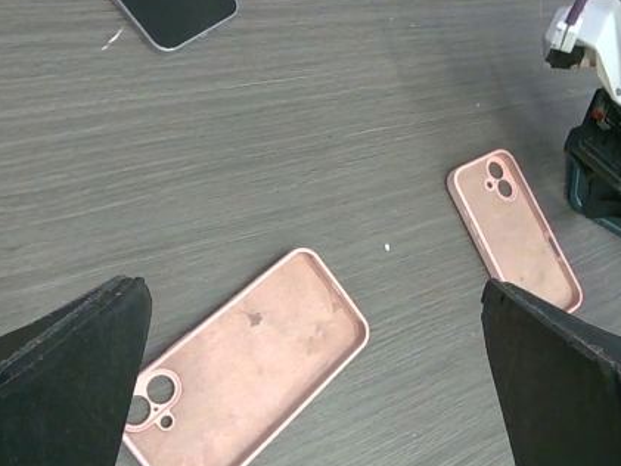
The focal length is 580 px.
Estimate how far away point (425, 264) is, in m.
0.446
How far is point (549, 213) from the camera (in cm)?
52.0
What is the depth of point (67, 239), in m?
0.338
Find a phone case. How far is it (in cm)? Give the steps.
Location: (226, 388)
Opposite edges: (195, 329), (288, 422)
Size in pixels = √((288 - 195)² + (422 - 329)²) = 132 px
Physical size ≈ 8.2 cm
Depth = focal length · physical size / size in pixels = 580 · 8.2 / 132 = 36.0 cm
